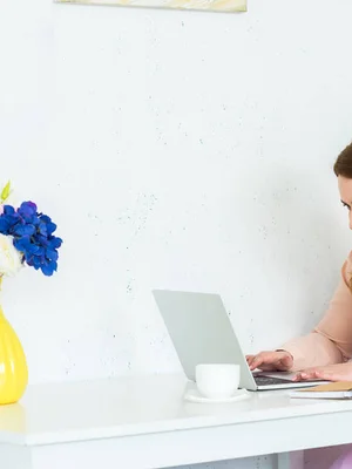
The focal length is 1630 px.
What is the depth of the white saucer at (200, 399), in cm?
333.4
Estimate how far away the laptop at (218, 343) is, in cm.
345.1
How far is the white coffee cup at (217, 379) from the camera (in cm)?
328.8
